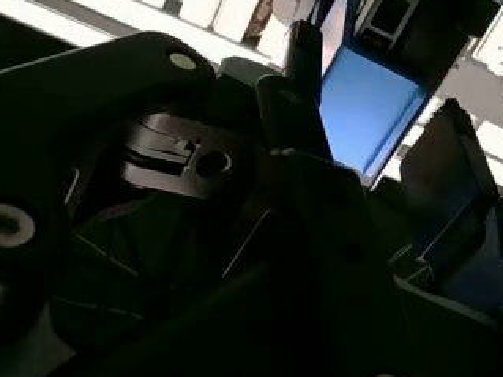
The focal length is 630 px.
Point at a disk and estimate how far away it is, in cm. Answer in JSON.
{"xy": [372, 125], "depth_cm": 14.0}
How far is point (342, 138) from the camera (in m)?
0.14
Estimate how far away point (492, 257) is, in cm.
11.0
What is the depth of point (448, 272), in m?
0.12
